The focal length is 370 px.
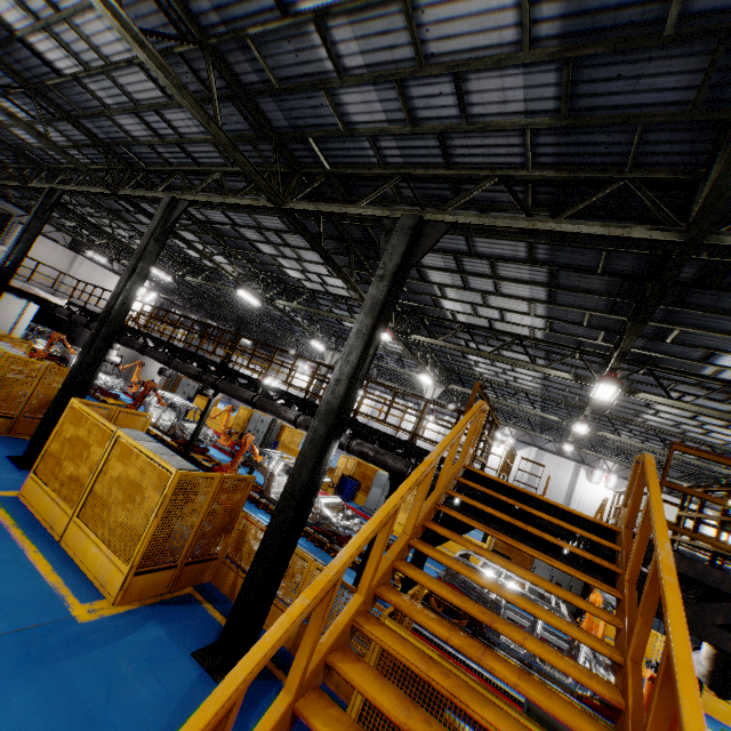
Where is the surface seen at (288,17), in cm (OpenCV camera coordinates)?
(-111, -503, 529)

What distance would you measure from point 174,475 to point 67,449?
331 centimetres

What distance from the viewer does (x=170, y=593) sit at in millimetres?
6695

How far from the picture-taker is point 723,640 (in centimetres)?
408

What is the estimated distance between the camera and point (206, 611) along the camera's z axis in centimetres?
660

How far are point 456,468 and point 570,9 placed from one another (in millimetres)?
5590

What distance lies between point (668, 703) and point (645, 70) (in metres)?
6.06

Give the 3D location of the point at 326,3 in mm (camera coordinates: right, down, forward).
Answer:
(-535, -4907, 4961)

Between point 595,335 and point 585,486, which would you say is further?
point 585,486

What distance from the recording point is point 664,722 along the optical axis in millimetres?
2311

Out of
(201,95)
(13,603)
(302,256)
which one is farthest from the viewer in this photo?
(302,256)

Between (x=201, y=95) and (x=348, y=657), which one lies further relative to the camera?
(x=201, y=95)

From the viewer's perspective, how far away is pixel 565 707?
2764 mm

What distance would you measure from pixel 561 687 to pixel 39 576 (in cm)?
1083

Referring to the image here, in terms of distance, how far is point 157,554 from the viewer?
6289mm

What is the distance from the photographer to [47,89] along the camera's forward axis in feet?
32.5

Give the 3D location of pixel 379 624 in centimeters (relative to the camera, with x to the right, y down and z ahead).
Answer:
(13, 231, 326)

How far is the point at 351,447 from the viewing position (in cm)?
1041

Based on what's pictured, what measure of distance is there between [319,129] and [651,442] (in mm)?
22322

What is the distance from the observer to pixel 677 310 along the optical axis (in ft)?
26.8

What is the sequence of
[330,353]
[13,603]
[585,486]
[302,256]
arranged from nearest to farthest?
[13,603] < [302,256] < [330,353] < [585,486]

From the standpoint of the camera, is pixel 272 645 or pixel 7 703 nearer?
pixel 272 645

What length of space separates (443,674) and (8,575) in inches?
263
